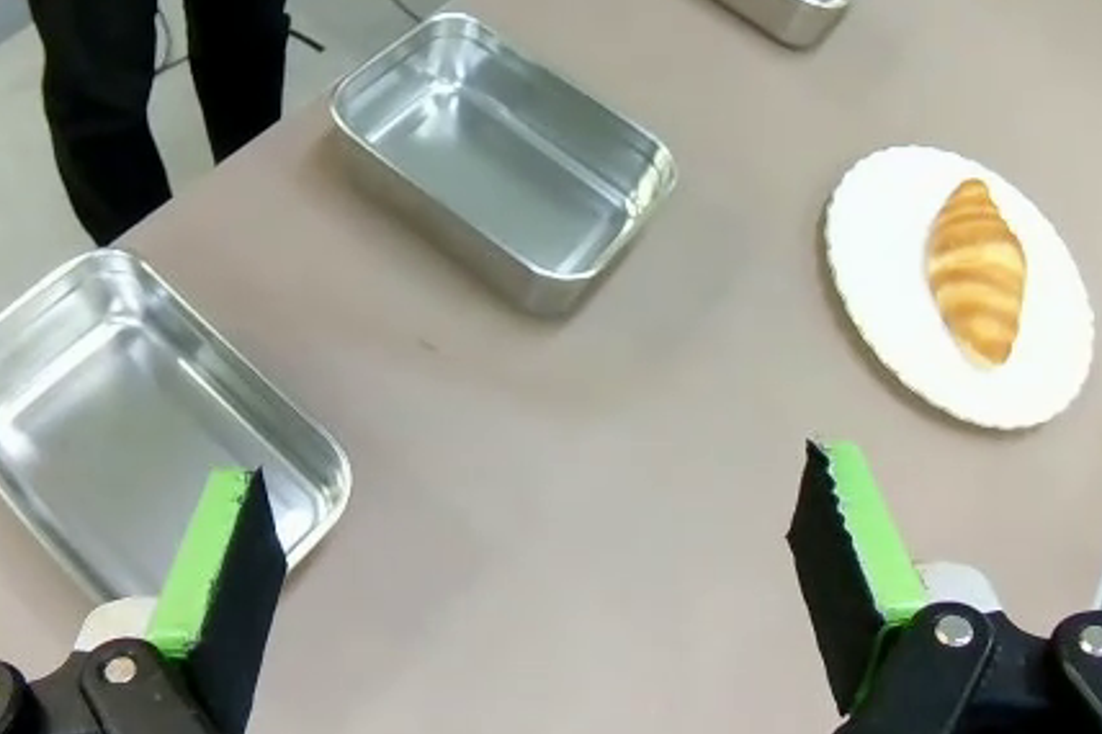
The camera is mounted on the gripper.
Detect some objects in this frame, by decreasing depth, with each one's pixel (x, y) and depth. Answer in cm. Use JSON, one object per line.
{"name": "white plate", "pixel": [876, 222], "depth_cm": 59.0}
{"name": "silver metal tray", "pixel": [529, 181], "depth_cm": 56.0}
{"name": "croissant", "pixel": [977, 266], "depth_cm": 54.9}

